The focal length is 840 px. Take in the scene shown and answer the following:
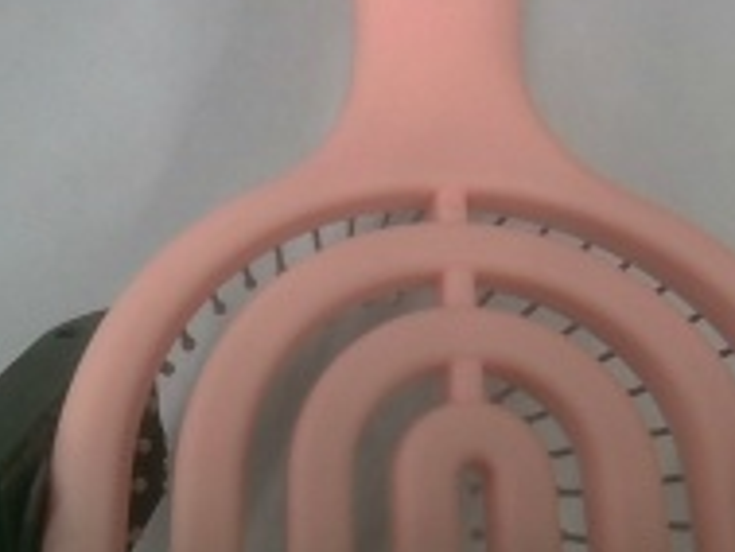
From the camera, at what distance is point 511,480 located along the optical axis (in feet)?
0.225

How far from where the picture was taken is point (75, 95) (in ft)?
0.429

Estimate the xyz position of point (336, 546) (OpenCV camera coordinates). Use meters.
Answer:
(-0.003, 0.022, 0.069)

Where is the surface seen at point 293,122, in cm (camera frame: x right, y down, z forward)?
(-1.1, -2.4, 13.2)

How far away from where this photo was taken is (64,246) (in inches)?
5.00

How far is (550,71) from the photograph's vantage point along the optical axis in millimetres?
137

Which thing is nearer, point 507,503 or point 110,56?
point 507,503

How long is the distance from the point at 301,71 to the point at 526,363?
7.5cm

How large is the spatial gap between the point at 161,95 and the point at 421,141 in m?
0.063

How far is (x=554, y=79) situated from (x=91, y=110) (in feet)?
0.240

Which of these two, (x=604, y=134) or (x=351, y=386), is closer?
(x=351, y=386)

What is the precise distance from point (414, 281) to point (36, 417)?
0.036 metres

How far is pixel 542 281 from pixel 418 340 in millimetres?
13

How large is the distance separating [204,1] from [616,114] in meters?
0.068

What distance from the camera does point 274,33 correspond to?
0.442ft

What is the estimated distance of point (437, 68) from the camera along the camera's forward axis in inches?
3.36

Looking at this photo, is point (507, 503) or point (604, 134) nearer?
point (507, 503)

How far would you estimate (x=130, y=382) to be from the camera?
7.6 centimetres

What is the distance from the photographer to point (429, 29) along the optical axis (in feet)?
0.283

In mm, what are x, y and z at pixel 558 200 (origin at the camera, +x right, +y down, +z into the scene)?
(19, -7, 83)

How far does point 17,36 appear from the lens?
0.432ft
